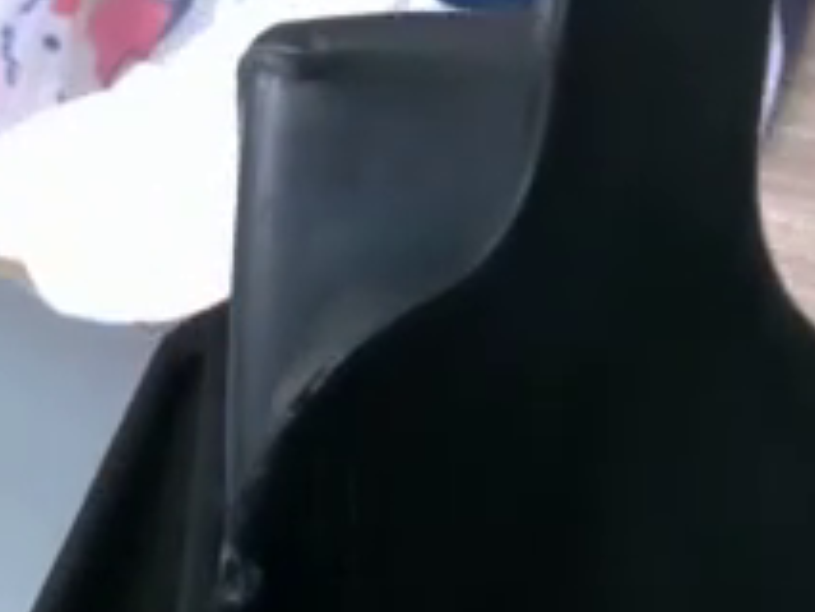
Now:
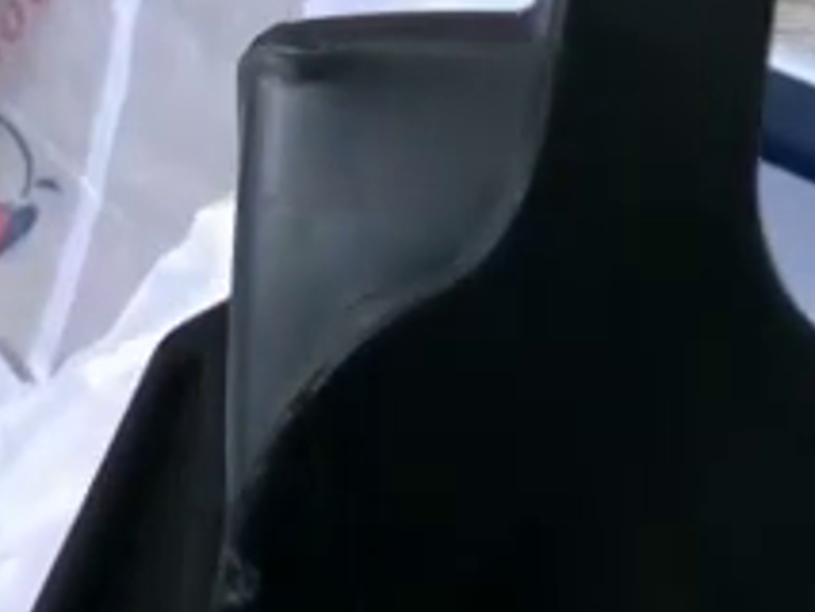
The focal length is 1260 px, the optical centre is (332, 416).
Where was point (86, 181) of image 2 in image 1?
out of view
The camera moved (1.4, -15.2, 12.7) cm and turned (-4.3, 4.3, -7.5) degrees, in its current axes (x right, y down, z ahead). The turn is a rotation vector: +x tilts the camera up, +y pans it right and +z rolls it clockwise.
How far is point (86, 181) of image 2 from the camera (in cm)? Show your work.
Match in image 1: out of view, so can't triangulate
Depth ≈ 32.8 cm
